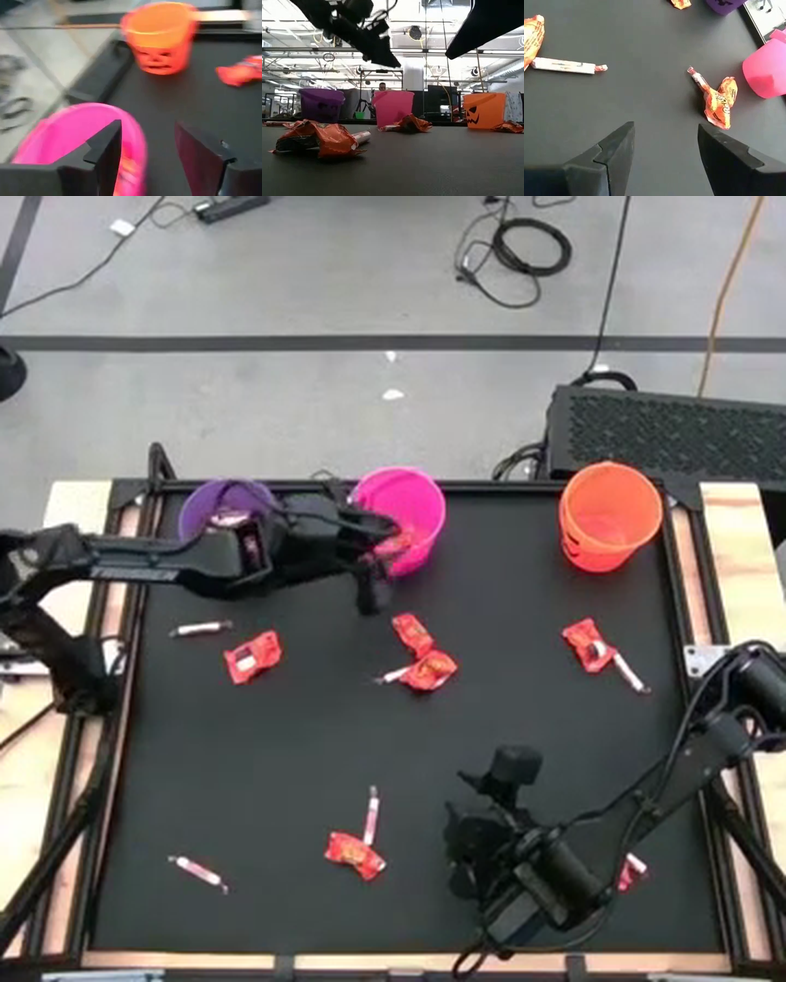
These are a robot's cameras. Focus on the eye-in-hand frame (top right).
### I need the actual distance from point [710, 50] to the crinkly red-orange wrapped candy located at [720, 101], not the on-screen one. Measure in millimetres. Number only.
150

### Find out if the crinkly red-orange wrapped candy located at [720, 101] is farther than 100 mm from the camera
yes

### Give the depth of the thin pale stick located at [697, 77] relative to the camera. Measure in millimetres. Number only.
309

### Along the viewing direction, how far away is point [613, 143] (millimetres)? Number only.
73

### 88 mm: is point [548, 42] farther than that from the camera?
yes

